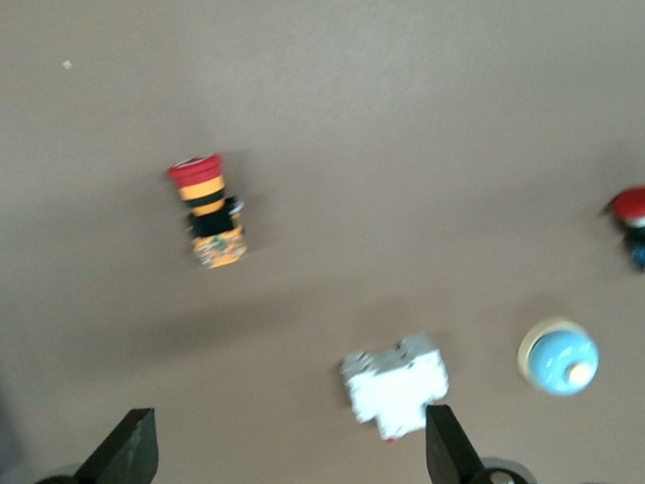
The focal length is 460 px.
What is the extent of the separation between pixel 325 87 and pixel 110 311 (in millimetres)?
240

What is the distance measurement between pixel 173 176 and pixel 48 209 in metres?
0.103

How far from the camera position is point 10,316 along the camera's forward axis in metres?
0.351

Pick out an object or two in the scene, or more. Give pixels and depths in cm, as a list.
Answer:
- white breaker (396, 383): 36.9 cm

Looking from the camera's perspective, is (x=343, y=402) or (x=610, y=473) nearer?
(x=343, y=402)

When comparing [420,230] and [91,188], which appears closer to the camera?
[91,188]

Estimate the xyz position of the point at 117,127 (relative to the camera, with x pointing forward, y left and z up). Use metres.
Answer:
(0.328, 0.147, 0.082)

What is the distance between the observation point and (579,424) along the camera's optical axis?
450 millimetres

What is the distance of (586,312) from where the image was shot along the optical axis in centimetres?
41.9

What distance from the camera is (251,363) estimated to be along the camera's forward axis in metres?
0.387

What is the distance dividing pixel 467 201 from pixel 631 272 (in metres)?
0.177

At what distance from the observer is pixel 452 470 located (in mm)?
117

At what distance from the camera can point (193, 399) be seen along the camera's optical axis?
38.8cm

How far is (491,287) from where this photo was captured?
1.313ft

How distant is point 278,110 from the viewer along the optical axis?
34.0 cm

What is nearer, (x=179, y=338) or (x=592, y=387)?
(x=179, y=338)

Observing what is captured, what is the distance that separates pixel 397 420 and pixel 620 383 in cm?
23.9

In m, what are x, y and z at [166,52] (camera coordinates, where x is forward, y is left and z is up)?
(0.321, 0.109, 0.133)
